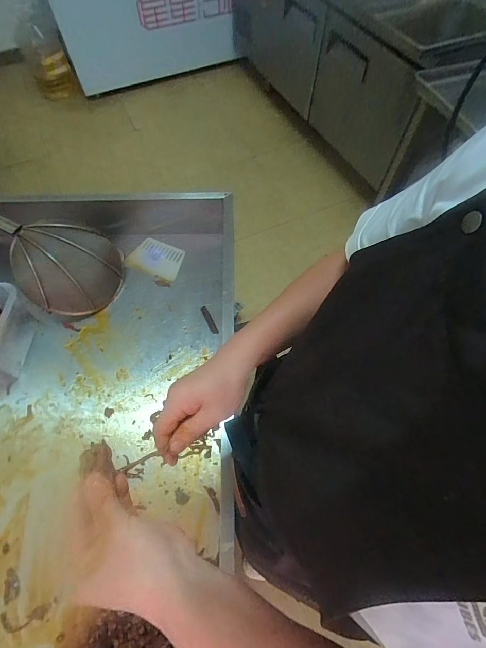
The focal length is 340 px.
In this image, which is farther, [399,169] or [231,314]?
[399,169]

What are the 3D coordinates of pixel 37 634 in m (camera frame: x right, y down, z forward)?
(-0.376, 0.569, 0.619)

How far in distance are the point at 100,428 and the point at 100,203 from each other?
23.46 inches

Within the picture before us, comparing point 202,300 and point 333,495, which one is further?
point 202,300

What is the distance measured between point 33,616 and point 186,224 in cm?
96.0

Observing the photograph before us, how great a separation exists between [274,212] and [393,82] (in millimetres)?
653

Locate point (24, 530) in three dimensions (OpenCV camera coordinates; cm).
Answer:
(-44.6, 42.3, 69.1)

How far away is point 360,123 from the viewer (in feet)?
4.27

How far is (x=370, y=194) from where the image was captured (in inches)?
61.39

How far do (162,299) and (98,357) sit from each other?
0.23 metres

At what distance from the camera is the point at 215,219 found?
1.01 meters

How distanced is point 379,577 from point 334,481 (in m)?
0.06

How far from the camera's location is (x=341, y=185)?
5.108ft

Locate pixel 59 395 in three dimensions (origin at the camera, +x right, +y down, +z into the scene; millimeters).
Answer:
(-447, 174, 823)

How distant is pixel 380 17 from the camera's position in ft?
3.17

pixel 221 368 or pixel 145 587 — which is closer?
pixel 145 587

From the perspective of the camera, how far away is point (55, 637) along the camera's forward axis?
0.61 meters

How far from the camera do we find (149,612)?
24.8cm

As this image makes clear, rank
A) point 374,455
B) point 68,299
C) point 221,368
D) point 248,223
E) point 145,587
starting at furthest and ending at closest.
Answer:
point 248,223
point 68,299
point 221,368
point 145,587
point 374,455

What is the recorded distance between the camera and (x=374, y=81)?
1120 mm

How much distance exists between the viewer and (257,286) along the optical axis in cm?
159.1

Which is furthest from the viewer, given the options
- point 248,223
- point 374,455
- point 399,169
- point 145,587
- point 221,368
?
point 248,223

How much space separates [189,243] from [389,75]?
2.881ft
